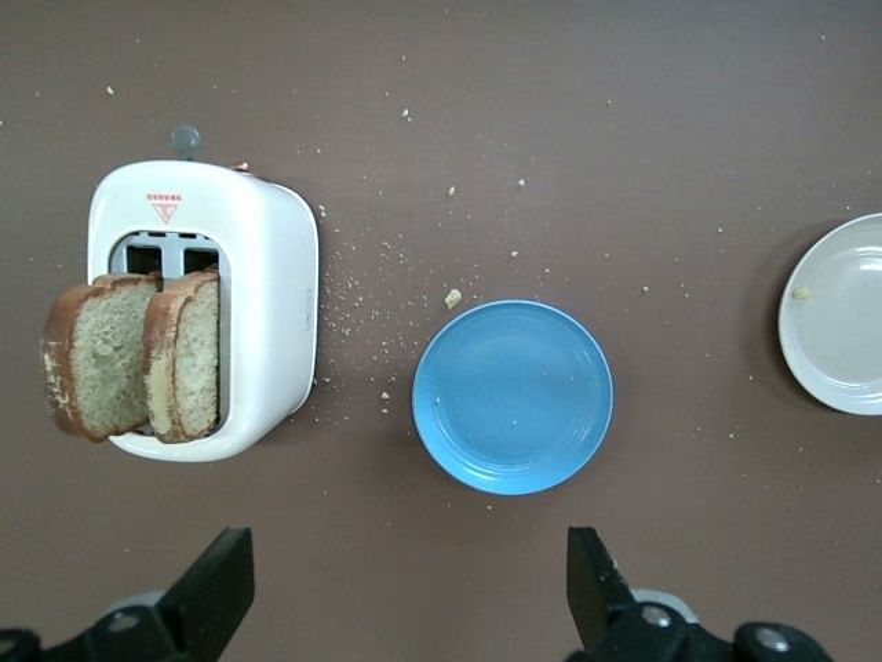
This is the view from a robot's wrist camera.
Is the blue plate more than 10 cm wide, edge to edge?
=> Yes.
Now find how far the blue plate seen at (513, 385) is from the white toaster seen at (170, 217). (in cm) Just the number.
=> 33.9
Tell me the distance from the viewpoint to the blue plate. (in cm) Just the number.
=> 54.2
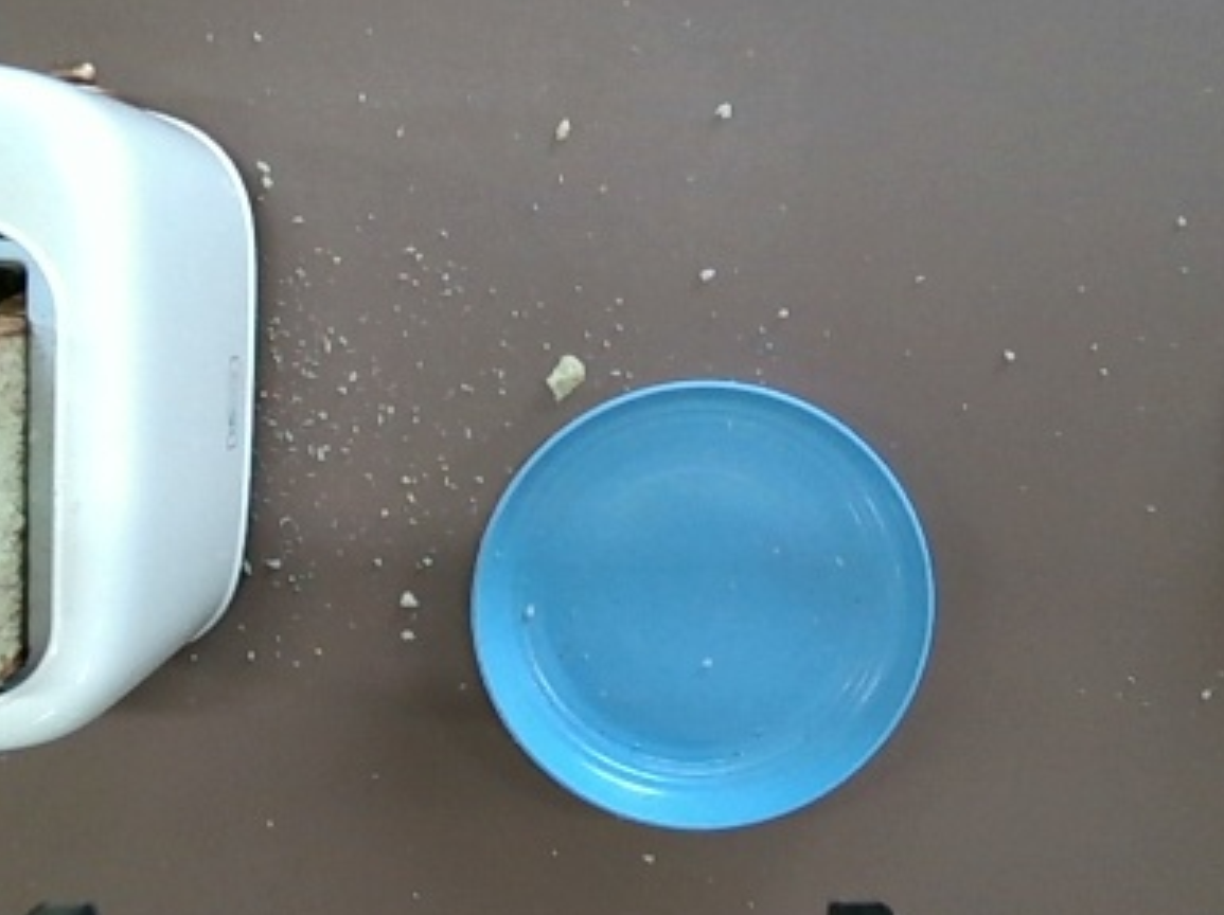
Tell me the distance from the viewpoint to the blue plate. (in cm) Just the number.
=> 54.3
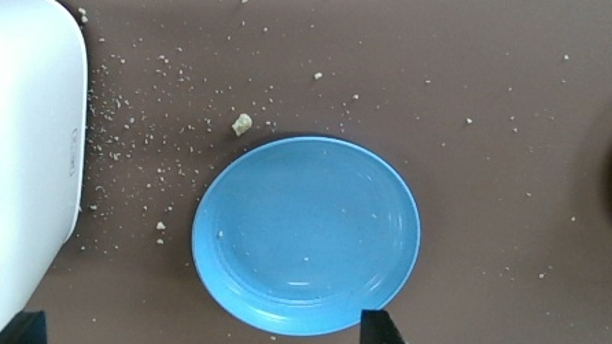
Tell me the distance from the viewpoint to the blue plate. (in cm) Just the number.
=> 48.0
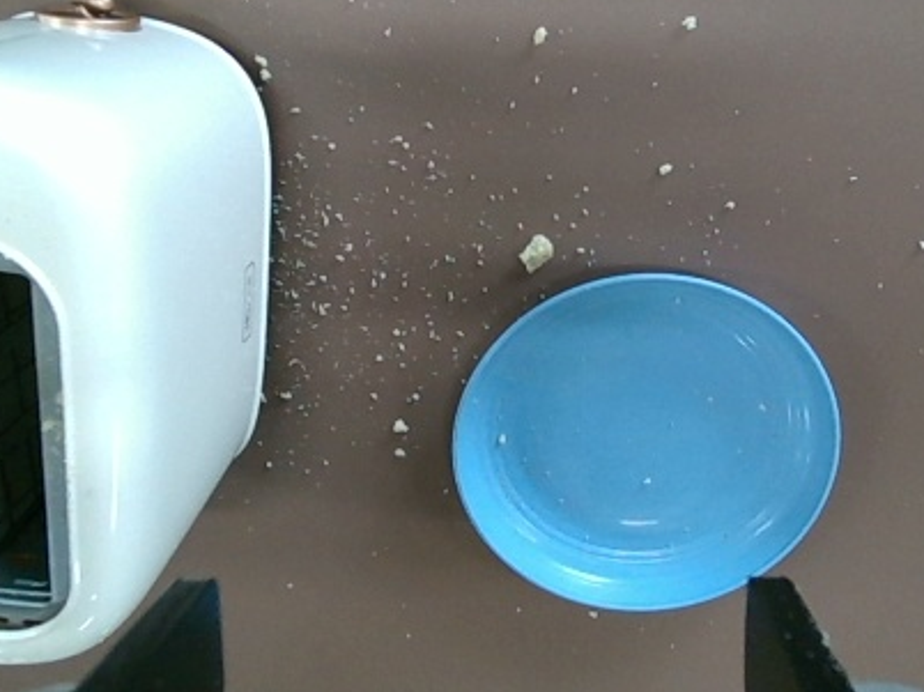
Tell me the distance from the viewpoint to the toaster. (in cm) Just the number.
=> 26.8
